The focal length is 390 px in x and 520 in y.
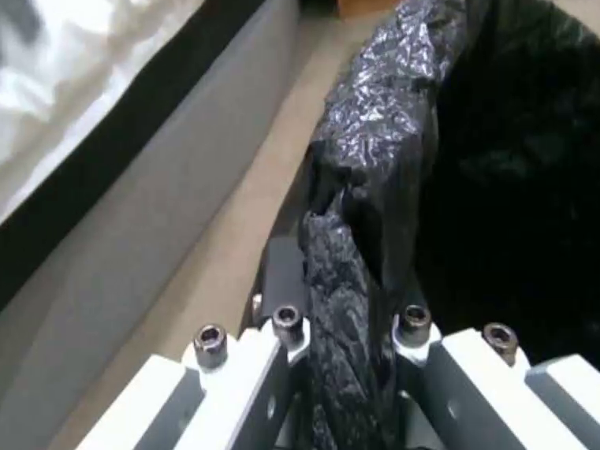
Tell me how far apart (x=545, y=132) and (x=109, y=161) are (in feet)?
1.792

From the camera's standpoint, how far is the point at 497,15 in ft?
0.477

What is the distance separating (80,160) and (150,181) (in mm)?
140

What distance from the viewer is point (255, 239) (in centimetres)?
71.7

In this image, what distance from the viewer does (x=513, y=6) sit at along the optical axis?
5.80 inches

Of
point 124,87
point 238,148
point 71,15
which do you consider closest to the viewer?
point 71,15

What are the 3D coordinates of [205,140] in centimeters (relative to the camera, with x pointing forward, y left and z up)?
(75.9, 18.7, 12.5)

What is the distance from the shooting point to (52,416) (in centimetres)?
53.4

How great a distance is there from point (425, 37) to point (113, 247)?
0.577 meters

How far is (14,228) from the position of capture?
1.407 ft

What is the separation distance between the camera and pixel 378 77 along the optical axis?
0.109 meters

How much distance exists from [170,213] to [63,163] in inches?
8.71

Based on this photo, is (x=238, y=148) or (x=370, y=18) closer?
(x=238, y=148)

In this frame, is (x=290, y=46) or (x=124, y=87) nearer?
(x=124, y=87)

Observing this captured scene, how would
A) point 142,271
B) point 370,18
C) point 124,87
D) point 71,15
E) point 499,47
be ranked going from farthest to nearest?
1. point 370,18
2. point 142,271
3. point 124,87
4. point 71,15
5. point 499,47

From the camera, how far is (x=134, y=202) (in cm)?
61.6

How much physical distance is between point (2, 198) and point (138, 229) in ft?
0.798

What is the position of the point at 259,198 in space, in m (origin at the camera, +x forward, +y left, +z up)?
(0.802, 0.084, 0.042)

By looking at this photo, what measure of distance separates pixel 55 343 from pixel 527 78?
58.5 cm

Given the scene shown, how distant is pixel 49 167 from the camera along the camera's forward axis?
1.414ft

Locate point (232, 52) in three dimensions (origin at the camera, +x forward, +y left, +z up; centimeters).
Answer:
(85.7, 15.2, 28.8)

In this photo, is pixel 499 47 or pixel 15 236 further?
pixel 15 236

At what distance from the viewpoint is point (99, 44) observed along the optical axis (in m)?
0.463
